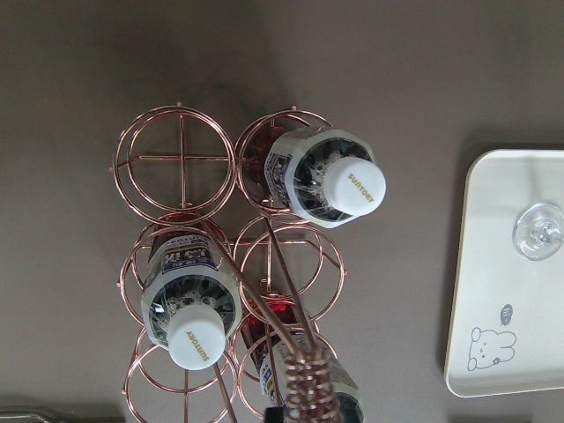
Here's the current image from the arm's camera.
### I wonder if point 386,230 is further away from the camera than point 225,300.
Yes

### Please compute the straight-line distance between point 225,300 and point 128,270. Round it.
8 in

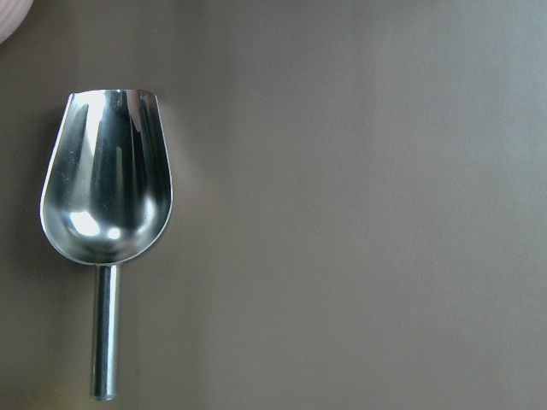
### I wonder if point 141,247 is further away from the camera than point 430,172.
No

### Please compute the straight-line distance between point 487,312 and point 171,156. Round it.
12 in

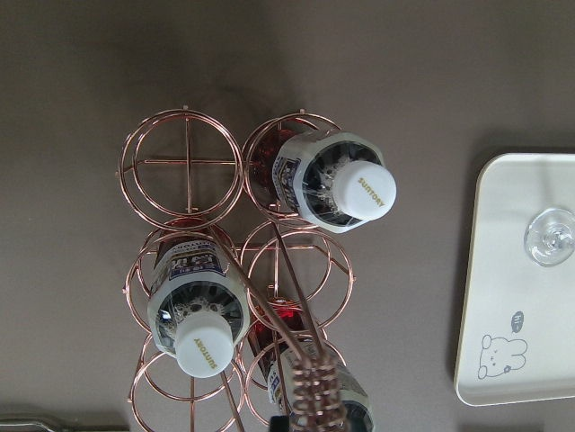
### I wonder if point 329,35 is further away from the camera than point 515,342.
No

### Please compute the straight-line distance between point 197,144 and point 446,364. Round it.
15 in

